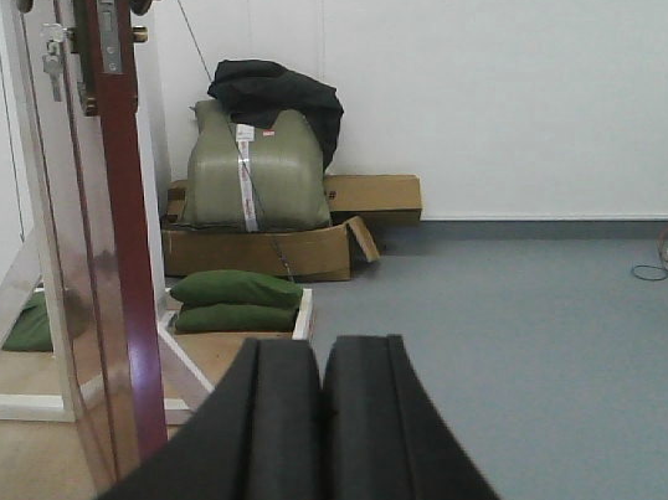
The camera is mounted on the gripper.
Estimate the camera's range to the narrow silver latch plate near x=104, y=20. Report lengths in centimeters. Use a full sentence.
Seen from the camera, the narrow silver latch plate near x=104, y=20 lies at a depth of 74.2 cm.
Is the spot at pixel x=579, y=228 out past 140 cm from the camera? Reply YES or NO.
YES
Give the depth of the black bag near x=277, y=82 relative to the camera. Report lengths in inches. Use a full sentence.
From the lens, the black bag near x=277, y=82 is about 106.1 in away.
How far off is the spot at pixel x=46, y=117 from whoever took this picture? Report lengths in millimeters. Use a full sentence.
The distance from the camera to the spot at pixel x=46, y=117 is 1142 mm.
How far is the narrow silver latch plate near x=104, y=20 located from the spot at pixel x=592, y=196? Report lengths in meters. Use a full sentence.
The actual distance between the narrow silver latch plate near x=104, y=20 and the spot at pixel x=592, y=196 is close to 2.802 m.
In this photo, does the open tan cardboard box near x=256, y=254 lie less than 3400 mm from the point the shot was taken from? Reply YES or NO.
YES
